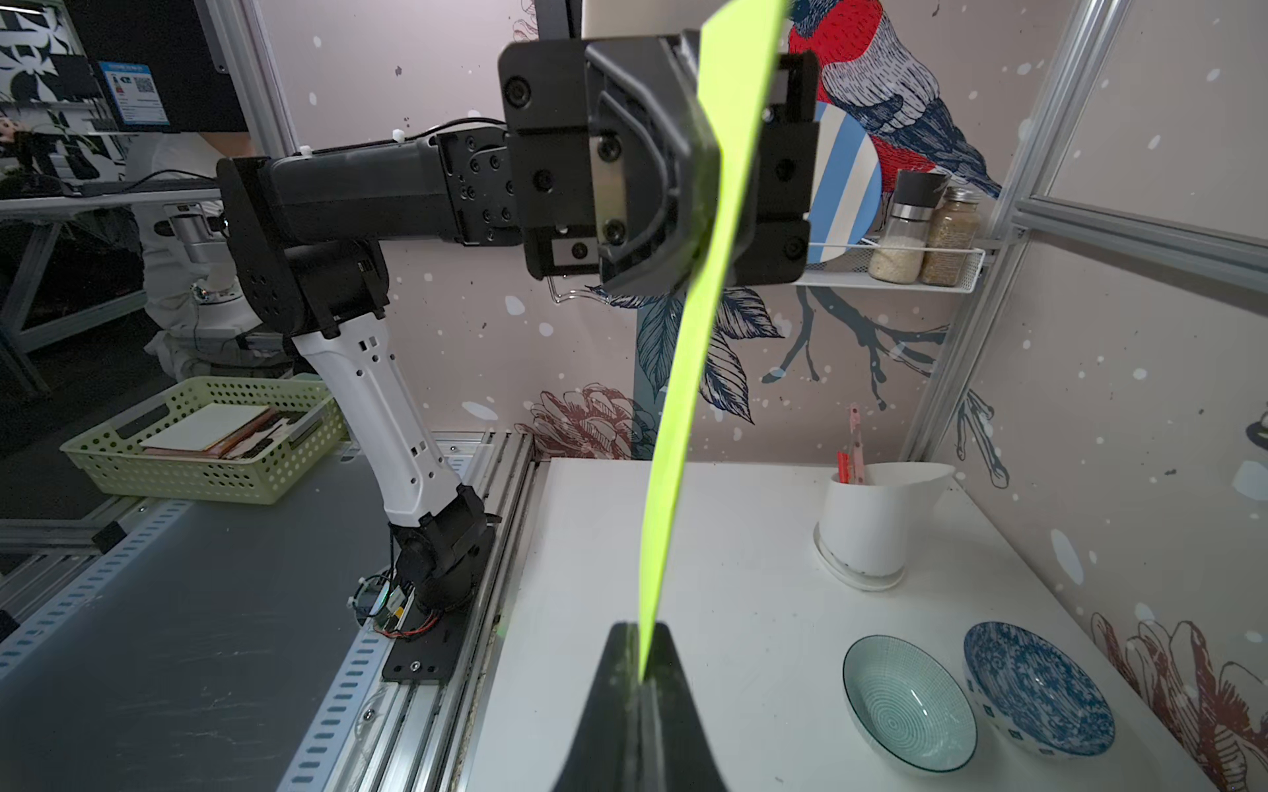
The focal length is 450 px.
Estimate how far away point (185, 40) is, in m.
0.593
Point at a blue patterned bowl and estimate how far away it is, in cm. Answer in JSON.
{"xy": [1032, 691], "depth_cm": 47.0}
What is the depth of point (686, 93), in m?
0.090
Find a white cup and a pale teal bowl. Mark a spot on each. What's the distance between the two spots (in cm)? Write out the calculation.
White cup: pixel (869, 515), depth ≈ 52.8 cm
Pale teal bowl: pixel (909, 705), depth ≈ 44.2 cm
Gap in the image plane ≈ 15.4 cm
Depth gap = 52.8 − 44.2 = 8.6 cm
Straight-line distance = √(gap in the image plane² + depth gap²) = √(15.4² + 8.6²) = 17.6 cm
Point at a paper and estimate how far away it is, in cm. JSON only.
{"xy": [728, 111], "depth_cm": 7.1}
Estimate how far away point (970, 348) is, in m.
0.733
